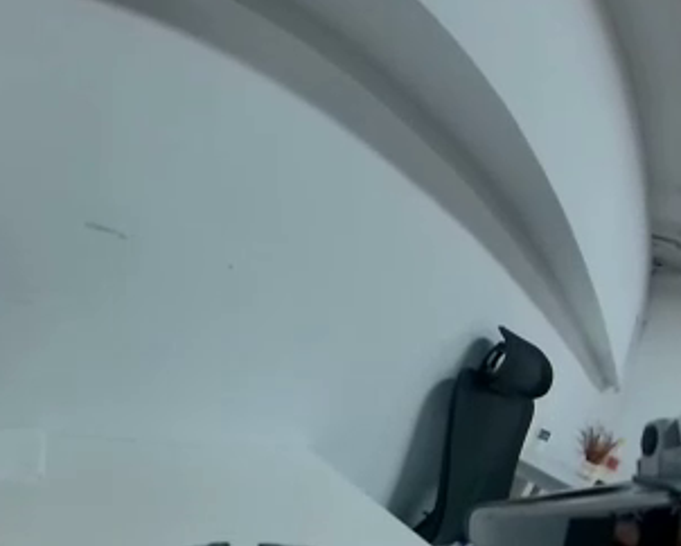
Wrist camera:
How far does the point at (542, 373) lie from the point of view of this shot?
99.7 cm
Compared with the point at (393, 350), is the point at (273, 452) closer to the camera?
yes
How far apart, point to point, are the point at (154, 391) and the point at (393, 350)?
48.5 cm
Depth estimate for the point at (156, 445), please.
38.2 cm
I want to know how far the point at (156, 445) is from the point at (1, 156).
42.0 cm
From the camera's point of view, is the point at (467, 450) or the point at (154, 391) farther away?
the point at (467, 450)
